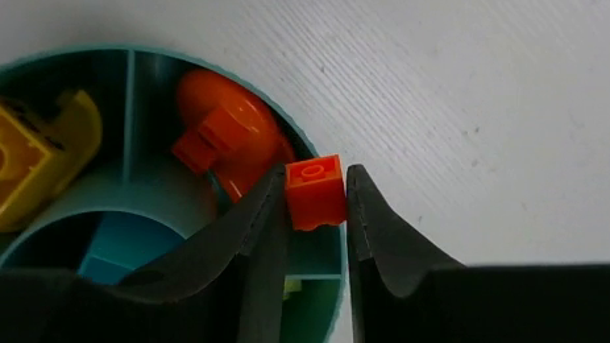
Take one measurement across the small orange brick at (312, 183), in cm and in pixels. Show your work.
Actual span ~ 1.9 cm
Endpoints: (309, 160), (320, 226)
Apparent span = sqrt((320 - 309)**2 + (226 - 160)**2) = 67 px
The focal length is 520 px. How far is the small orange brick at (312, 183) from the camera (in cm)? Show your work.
Distance from the camera = focal length * actual span / apparent span = 520 * 1.9 / 67 = 14.7 cm
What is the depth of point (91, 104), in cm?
19.0
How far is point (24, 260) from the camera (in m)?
0.148
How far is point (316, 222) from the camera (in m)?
0.144
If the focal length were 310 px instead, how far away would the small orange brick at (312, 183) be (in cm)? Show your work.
Distance from the camera = focal length * actual span / apparent span = 310 * 1.9 / 67 = 8.8 cm
